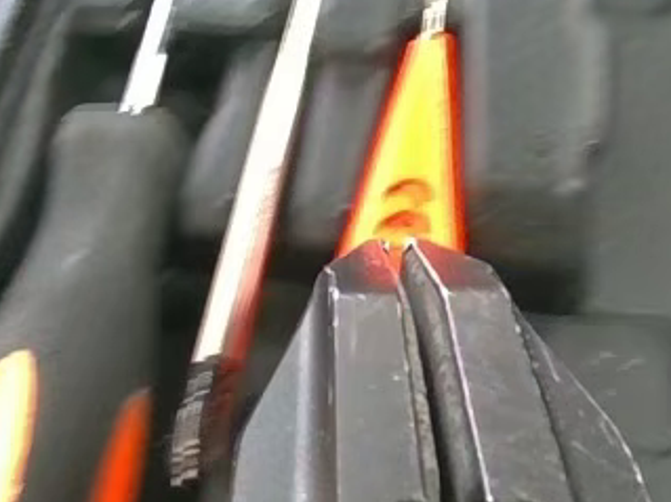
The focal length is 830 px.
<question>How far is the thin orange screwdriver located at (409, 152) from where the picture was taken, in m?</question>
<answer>Estimated at 0.11 m.</answer>
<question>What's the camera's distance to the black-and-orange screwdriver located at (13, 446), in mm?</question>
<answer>It's 93 mm away.</answer>
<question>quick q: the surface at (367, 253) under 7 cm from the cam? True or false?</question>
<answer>false</answer>
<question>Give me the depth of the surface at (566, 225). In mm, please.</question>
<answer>About 106 mm.</answer>
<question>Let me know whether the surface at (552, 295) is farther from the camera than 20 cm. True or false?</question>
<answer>false</answer>
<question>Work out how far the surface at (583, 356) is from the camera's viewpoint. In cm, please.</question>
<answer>About 11 cm from the camera.</answer>
